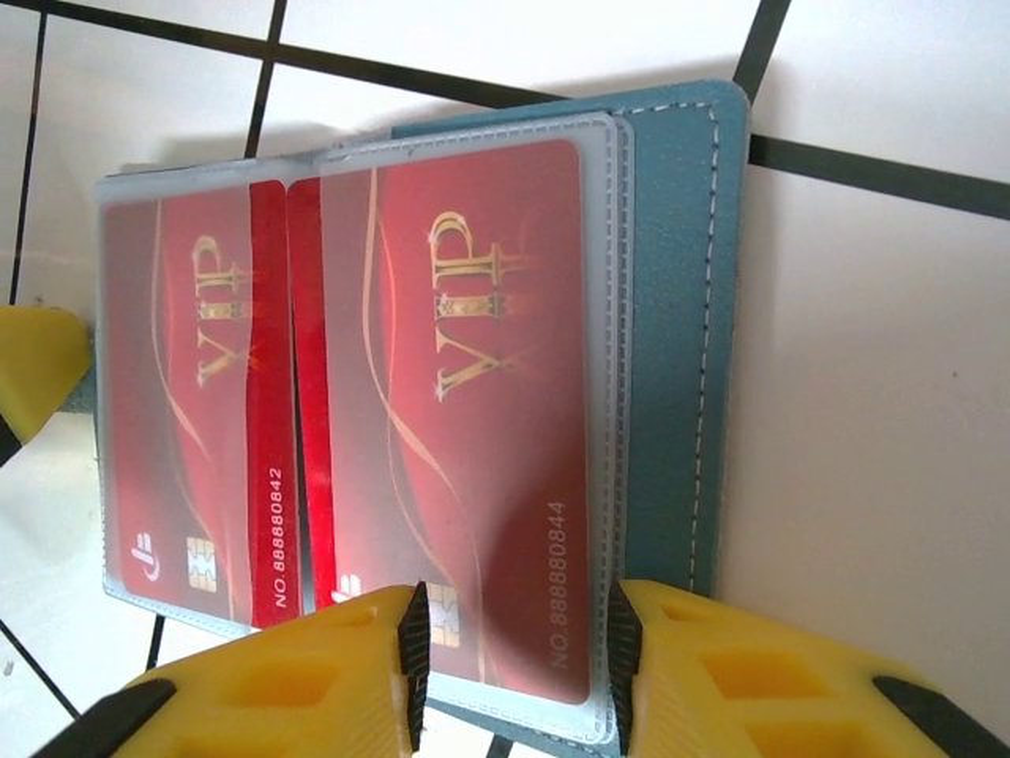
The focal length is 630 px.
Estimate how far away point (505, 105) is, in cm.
10.5
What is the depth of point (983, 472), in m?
0.075
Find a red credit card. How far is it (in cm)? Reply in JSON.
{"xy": [439, 338], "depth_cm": 9.8}
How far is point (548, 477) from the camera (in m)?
0.091
